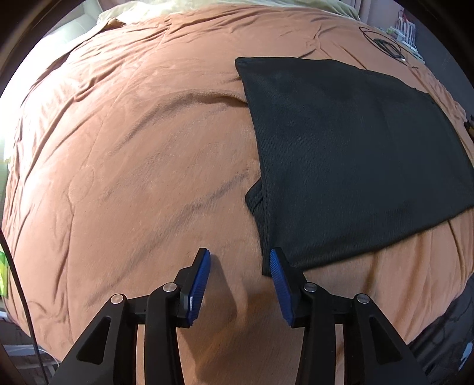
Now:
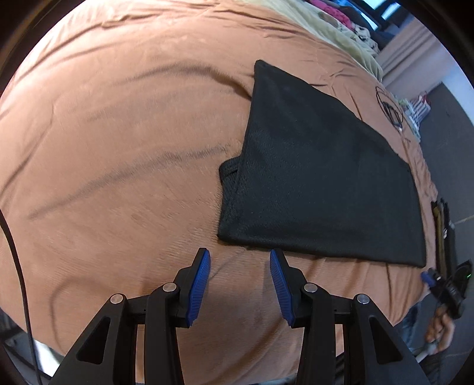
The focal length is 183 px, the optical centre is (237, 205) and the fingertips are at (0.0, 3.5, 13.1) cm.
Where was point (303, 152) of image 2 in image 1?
[326, 137]
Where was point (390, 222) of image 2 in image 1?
[438, 171]
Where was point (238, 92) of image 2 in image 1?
[232, 103]
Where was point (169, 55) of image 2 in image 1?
[148, 98]
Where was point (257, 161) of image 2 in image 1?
[281, 175]
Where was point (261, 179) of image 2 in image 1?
[293, 192]
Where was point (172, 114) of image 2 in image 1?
[177, 161]
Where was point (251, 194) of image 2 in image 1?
[287, 215]
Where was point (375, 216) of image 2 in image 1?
[422, 173]
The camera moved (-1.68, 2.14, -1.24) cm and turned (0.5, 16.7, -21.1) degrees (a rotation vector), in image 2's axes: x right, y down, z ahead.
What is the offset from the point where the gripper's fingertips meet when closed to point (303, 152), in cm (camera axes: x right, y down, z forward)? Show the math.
Match in image 1: (326, 137)
Lens distortion: too large to triangulate
Estimated depth ~ 18.2 cm
Right of the camera ~ 7.1 cm
Down from the camera ~ -5.6 cm
From the fingertips = (right, down, depth) - fingertips = (7.1, -5.6, 18.2) - (0.0, 3.5, 13.1) = (7.1, -9.1, 5.1) cm
Between the fingers? no
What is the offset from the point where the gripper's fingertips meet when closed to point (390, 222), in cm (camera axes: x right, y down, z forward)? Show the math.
Match in image 1: (438, 171)
Lens distortion: too large to triangulate
Estimated depth ~ 21.5 cm
Right of the camera ~ 24.6 cm
Down from the camera ~ 2.8 cm
From the fingertips = (right, down, depth) - fingertips = (24.6, 2.8, 21.5) - (0.0, 3.5, 13.1) = (24.6, -0.7, 8.4) cm
Between the fingers? no
